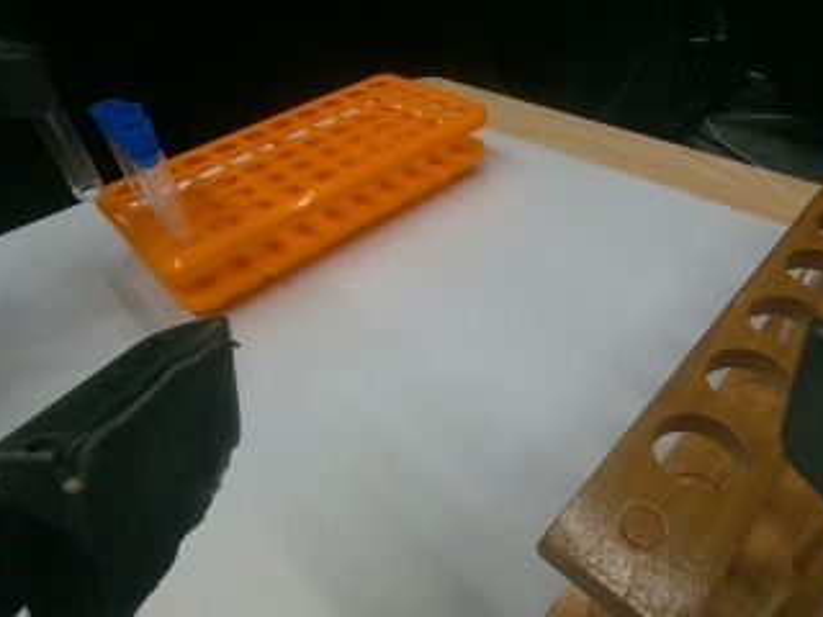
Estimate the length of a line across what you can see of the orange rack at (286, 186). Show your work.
True size ≈ 24.0 cm
Edges: (140, 257), (482, 108)
Apparent size = sqrt((482 - 140)^2 + (257 - 108)^2) = 373 px
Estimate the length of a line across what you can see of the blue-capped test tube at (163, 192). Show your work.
True size ≈ 6.5 cm
Edges: (128, 119), (187, 242)
Apparent size = sqrt((187 - 128)^2 + (242 - 119)^2) = 136 px
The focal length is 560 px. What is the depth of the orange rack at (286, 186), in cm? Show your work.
Distance = focal length * true size / apparent size = 560 * 24.0 / 373 = 36.0 cm
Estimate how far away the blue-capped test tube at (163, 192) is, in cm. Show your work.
Distance = focal length * true size / apparent size = 560 * 6.5 / 136 = 26.8 cm
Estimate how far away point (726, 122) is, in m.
1.76
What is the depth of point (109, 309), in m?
0.34
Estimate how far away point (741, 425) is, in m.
0.14
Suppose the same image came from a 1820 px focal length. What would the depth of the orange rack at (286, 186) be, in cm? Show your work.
Distance = focal length * true size / apparent size = 1820 * 24.0 / 373 = 117.1 cm
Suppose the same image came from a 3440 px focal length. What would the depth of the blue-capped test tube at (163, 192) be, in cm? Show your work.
Distance = focal length * true size / apparent size = 3440 * 6.5 / 136 = 164.4 cm
